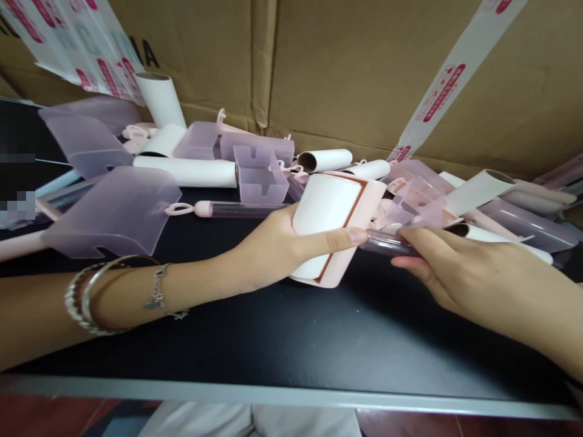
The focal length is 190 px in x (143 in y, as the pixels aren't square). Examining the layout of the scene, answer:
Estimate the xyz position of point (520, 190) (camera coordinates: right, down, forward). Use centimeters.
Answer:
(43.2, -6.9, 33.5)

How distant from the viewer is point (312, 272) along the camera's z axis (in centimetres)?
15.4

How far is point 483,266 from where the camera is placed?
0.352 feet

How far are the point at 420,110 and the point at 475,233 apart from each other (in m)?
0.25

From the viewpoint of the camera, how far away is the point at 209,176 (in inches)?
9.31

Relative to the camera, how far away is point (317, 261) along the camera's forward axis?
0.15m

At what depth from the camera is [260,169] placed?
301mm

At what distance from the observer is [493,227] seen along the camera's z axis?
0.869 ft

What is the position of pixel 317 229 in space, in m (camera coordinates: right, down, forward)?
(0.020, 0.011, 0.144)

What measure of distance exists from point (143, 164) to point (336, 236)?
0.750 feet

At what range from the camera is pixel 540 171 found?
1.105 feet

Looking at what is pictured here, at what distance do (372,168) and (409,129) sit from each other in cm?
10.4

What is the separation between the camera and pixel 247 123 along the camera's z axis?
12.92 inches

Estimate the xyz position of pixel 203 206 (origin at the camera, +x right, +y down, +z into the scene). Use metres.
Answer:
(-0.090, -0.016, 0.205)

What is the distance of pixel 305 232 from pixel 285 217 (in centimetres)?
2.2

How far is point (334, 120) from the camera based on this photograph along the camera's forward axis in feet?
1.01
